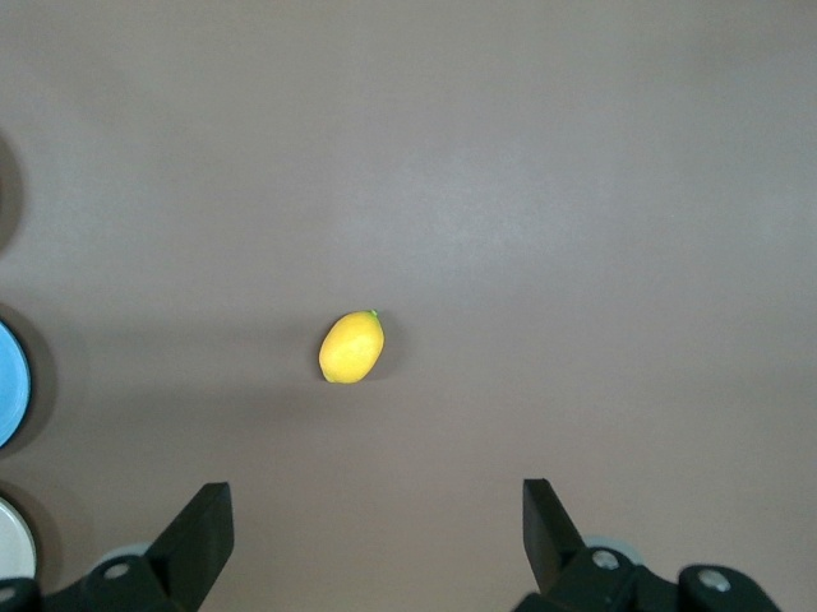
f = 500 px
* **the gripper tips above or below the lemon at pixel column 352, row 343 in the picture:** below
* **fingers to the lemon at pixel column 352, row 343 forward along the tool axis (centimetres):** 36.9
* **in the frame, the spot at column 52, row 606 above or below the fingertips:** below
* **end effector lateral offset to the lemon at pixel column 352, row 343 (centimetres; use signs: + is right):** -4.9
